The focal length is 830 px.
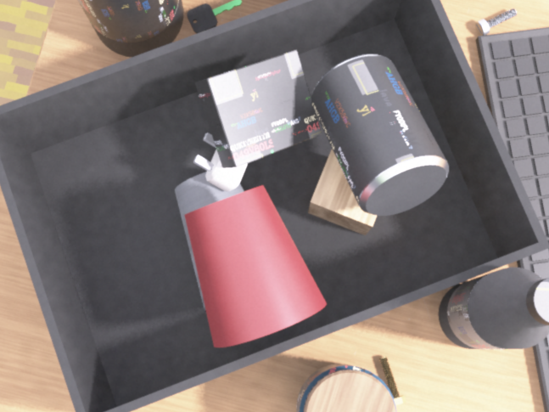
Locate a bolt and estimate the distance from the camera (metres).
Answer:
(492, 22), 0.782 metres

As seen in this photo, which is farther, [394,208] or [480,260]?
[480,260]

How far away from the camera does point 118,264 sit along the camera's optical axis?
750mm

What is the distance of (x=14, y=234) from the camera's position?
75.8 centimetres

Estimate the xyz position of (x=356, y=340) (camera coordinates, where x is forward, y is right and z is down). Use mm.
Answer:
(741, 74, 120)

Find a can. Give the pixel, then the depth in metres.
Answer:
(378, 135), 0.610 metres

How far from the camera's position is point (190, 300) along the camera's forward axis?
745 millimetres

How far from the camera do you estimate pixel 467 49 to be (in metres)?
0.788

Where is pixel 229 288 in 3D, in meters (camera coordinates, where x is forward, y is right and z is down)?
(0.592, -0.032, 0.059)

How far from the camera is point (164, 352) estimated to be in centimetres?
73.7

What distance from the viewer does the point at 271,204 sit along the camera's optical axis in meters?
0.618

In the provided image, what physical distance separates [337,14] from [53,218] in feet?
1.036

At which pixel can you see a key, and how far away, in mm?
[208,15], 791 mm

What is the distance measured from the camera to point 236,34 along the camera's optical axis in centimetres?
67.8

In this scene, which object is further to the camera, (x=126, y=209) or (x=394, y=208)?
(x=126, y=209)

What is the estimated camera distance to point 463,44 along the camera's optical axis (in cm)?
78.9

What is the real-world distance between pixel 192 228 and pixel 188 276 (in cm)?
14.7

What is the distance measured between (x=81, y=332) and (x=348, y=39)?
36.5cm

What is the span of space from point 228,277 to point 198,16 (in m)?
0.308
